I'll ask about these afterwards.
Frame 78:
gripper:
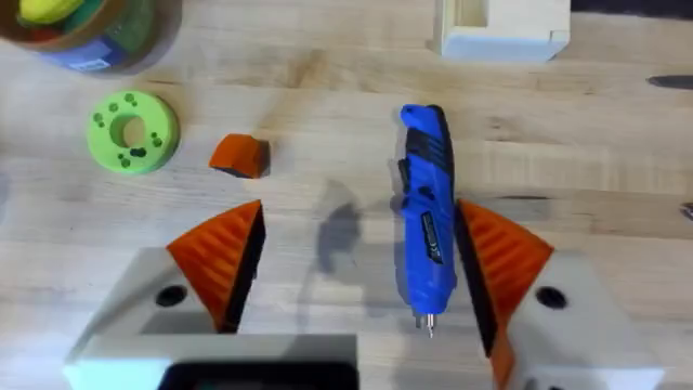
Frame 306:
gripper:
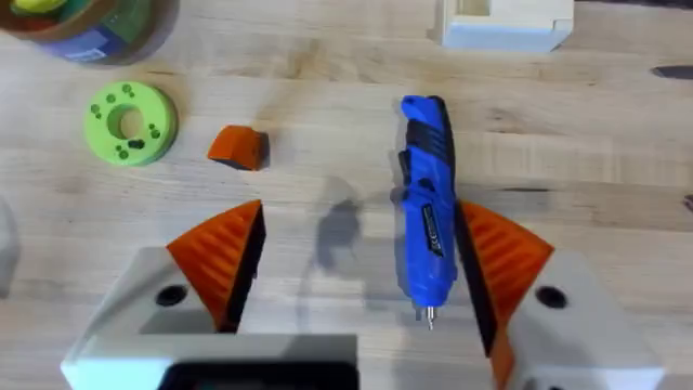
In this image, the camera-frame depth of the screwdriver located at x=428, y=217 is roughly 36.8 cm.
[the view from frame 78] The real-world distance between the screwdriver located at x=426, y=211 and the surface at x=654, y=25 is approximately 32.8 cm.
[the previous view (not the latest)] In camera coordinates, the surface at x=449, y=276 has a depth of 36.9 cm.
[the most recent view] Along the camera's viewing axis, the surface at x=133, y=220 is 41.9 cm out.
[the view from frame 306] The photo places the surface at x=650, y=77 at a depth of 41.6 cm.
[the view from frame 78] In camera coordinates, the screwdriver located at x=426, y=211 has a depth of 37.3 cm.
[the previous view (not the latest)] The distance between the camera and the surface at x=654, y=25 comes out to 42.6 cm.
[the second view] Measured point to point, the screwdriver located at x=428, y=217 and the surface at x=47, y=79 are 43.3 cm apart.
